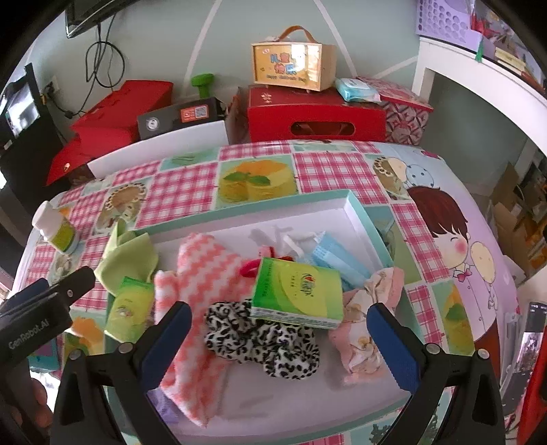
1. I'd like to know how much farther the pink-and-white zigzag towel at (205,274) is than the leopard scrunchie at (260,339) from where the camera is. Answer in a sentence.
The pink-and-white zigzag towel at (205,274) is 2.6 cm farther back.
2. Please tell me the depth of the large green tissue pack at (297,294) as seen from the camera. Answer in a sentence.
The large green tissue pack at (297,294) sits about 13.8 cm away.
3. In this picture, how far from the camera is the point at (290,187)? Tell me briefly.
28.4 cm from the camera.
